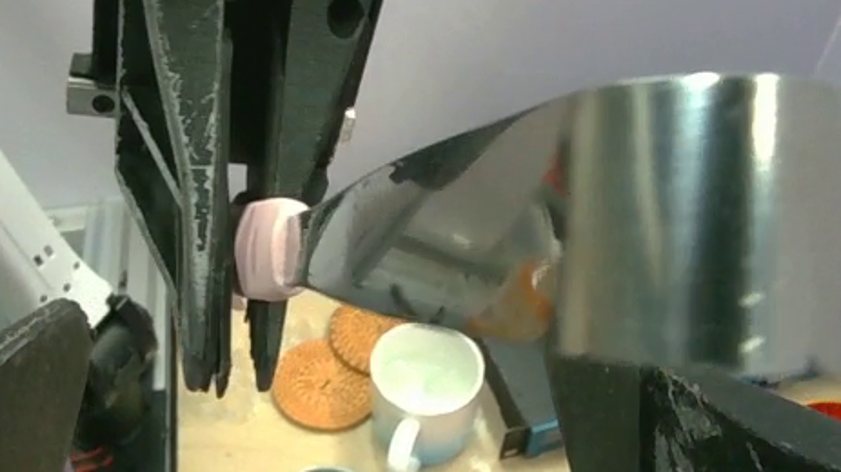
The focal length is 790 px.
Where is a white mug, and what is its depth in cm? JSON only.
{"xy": [429, 362], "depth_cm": 62.8}
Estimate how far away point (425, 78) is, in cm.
82.1
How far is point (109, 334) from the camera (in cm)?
58.4
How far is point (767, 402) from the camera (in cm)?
9.5
